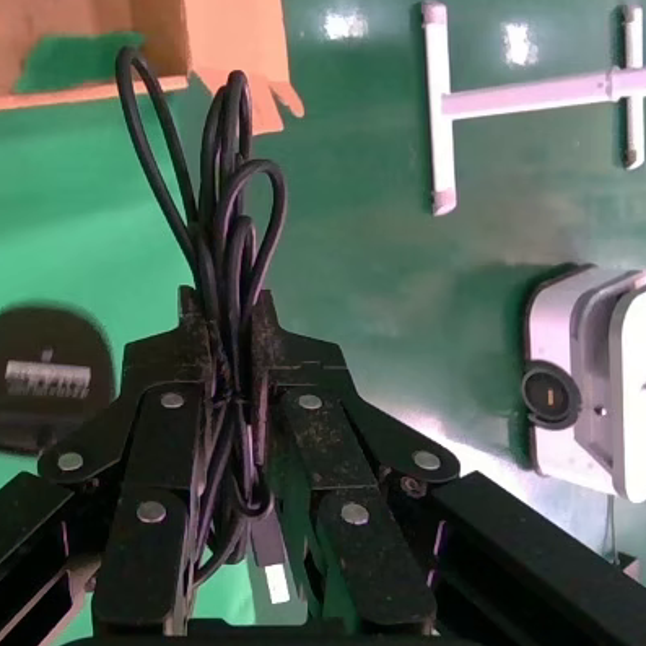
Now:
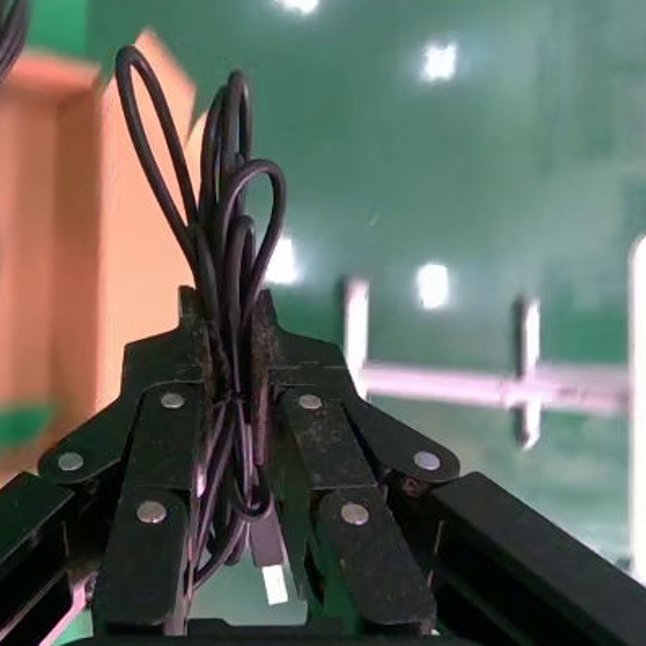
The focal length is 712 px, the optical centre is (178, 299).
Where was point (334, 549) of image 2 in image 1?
on the gripper
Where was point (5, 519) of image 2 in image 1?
on the gripper
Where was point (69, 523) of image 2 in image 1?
on the gripper
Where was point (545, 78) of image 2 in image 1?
out of view
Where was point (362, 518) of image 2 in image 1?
on the gripper
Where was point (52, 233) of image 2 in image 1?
out of view
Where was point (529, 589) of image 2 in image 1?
on the gripper
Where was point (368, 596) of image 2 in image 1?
on the gripper
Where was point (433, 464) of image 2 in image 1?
on the gripper
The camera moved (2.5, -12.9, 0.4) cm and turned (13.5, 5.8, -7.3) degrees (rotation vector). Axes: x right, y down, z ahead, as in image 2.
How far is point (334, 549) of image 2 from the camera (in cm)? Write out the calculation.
Match in image 1: it moves with the camera, so can't triangulate
Depth by eye ≈ 8.4 cm
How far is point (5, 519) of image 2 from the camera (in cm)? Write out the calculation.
Match in image 1: it moves with the camera, so can't triangulate
Depth by eye ≈ 9.1 cm
